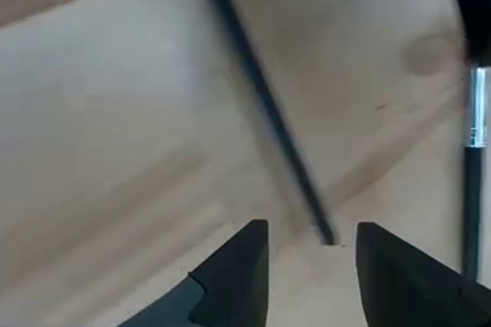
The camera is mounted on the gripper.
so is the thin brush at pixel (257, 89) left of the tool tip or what yes
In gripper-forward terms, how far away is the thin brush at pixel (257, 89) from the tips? Estimated 1.8 inches.
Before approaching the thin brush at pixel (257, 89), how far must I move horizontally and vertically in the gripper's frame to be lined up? The gripper should go 0.7 inches left and 1.2 inches up.
